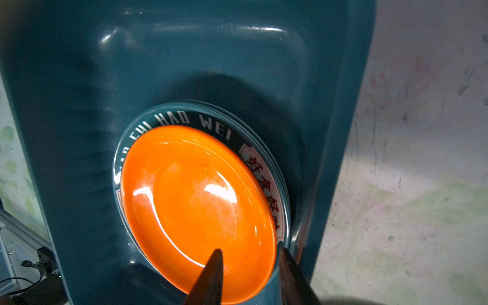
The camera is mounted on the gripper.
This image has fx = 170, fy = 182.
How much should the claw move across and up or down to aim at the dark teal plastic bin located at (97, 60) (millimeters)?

left by 148 millimetres, then up by 93 millimetres

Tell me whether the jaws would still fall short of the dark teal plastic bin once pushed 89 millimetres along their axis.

yes

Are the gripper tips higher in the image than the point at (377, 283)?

yes

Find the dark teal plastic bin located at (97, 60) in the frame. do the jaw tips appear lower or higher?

lower

